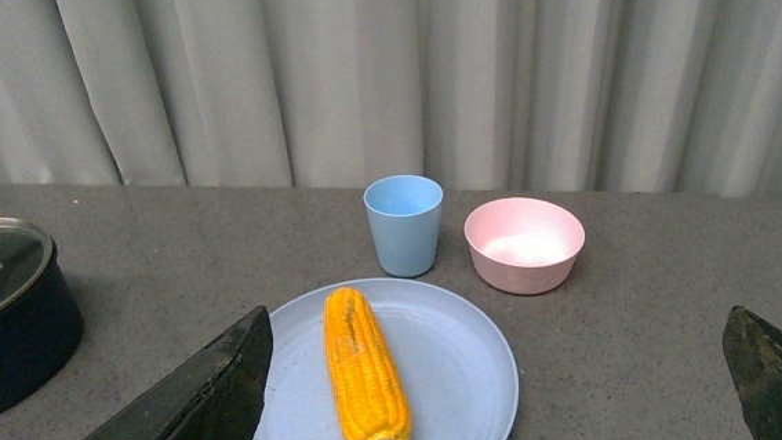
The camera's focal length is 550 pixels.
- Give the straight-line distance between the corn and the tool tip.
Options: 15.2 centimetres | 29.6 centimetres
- 29.6 centimetres
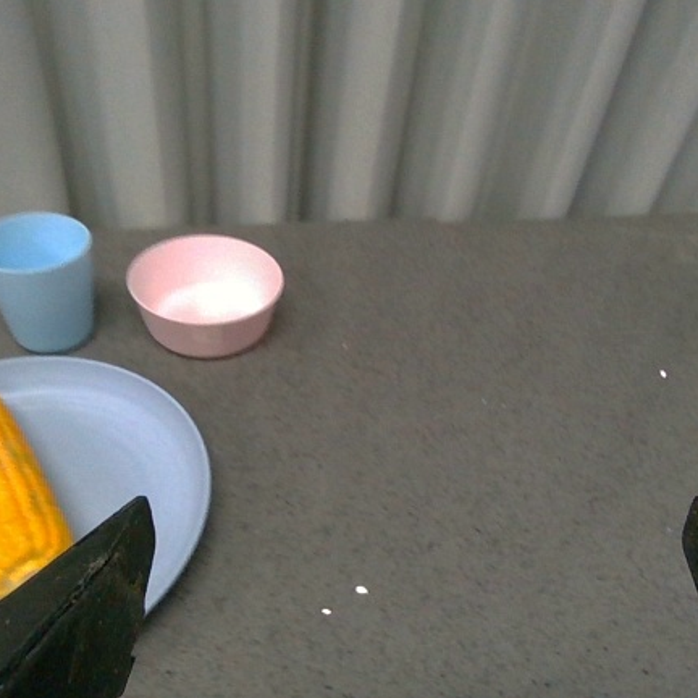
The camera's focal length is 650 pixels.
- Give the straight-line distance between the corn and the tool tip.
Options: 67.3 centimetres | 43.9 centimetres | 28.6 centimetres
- 28.6 centimetres
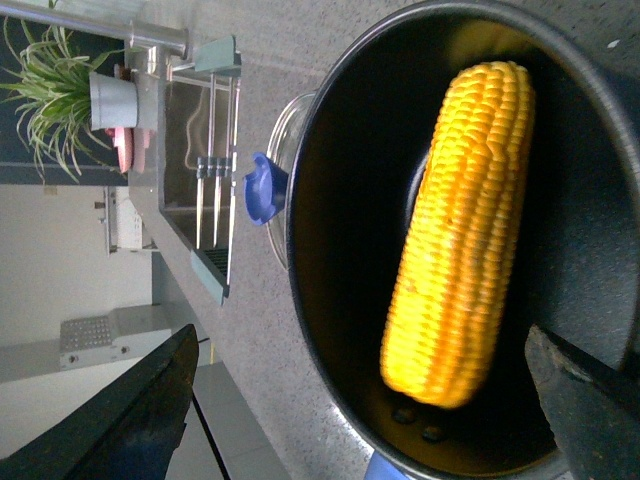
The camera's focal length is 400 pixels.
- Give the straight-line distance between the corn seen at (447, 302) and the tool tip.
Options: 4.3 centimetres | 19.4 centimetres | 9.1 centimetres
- 9.1 centimetres
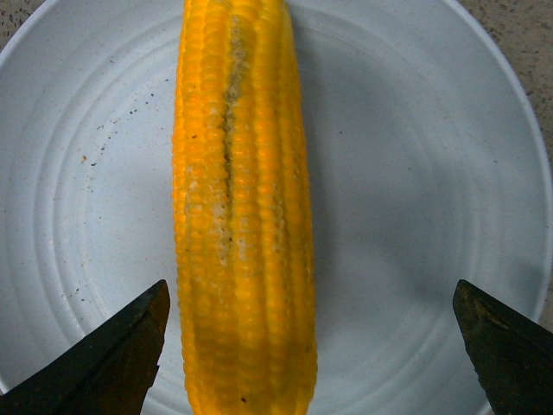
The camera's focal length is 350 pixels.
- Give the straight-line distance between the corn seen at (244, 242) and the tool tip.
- 2.2 centimetres.
